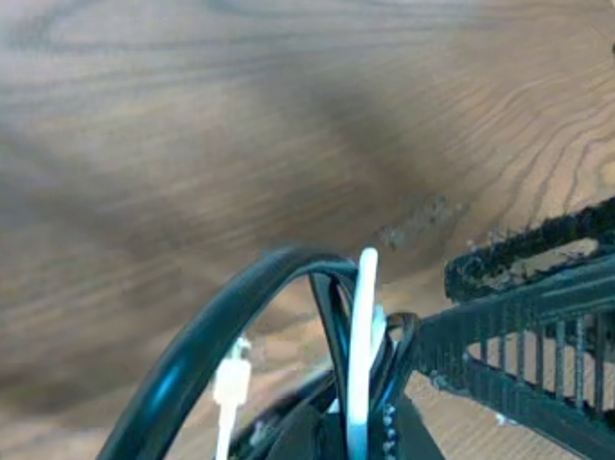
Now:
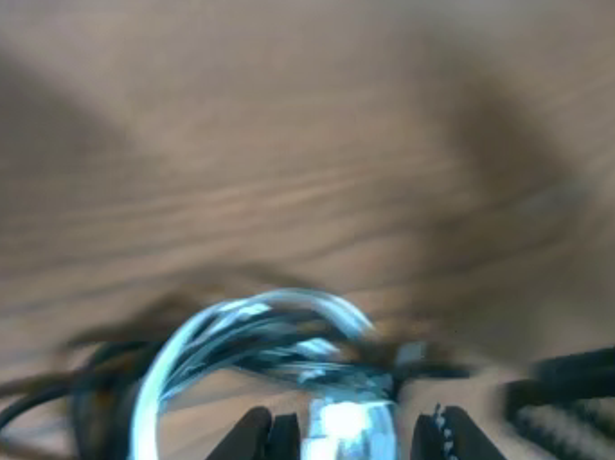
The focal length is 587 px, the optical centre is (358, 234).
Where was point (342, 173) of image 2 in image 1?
[175, 252]
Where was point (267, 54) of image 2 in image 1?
[85, 168]
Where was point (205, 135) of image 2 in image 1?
[27, 252]
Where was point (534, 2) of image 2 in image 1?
[381, 48]
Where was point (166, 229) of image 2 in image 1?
out of view
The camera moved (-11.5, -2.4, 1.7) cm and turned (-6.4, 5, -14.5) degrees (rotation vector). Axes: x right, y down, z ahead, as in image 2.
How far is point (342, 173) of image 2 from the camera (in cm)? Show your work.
Match in image 1: (175, 252)
Lens distortion: small
Without the rotation = (175, 252) rotated by (6.4, -5, 14.5) degrees = (126, 132)
Parallax in x = 126 − 342 = -216 px
Pixels from centre = 126 − 358 = -232 px
Depth = (focal length × move right − pixels from centre × move ahead) / parallax = (587 × (-11.5) − (-232) × 1.7) / (-216) = (-6750.5 − (-394.4)) / (-216) = -6356.1 / (-216) = 29.4 cm
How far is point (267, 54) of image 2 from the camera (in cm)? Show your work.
Match in image 1: (85, 168)
Lens distortion: small
Without the rotation = (85, 168) rotated by (6.4, -5, 14.5) degrees = (48, 18)
Parallax in x = 48 − 267 = -219 px
Pixels from centre = 48 − 358 = -310 px
Depth = (focal length × move right − pixels from centre × move ahead) / parallax = (587 × (-11.5) − (-310) × 1.7) / (-219) = (-6750.5 − (-527)) / (-219) = -6223.5 / (-219) = 28.4 cm
